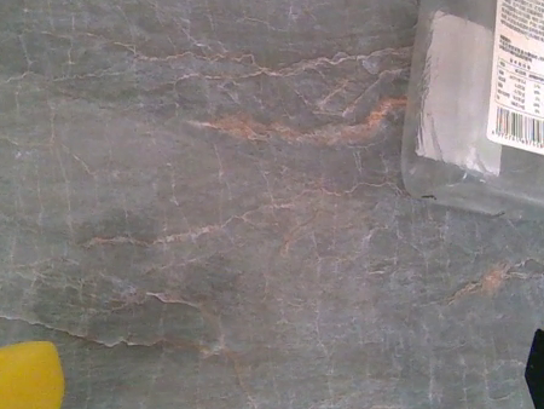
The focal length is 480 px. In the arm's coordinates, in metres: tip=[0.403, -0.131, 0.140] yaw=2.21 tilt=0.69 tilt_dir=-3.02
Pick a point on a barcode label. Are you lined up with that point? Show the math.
Barcode label: at (516, 127)
Going straight down, the gripper lands at: (188, 292)
Gap right in the picture: about 0.139 m
Gap up in the picture: about 0.071 m
Picture right, in the arm's axes = (cos(yaw), sin(yaw)) = (cos(2.21), sin(2.21)) = (-0.597, 0.803)
Picture up, in the arm's axes = (-sin(yaw), cos(yaw)) = (-0.803, -0.597)
Move = gap right * picture right + gap up * picture up = 0.139 * (-0.597, 0.803) + 0.071 * (-0.803, -0.597) = (-0.140, 0.069) m
Goal = tip + move = (0.403, -0.131) + (-0.140, 0.069) = (0.263, -0.062) m
Distance to move = sqrt((-0.140)^2 + 0.069^2) = 0.156 m
Lined up (within 0.02 m)? 0.156 >= 0.02, so no
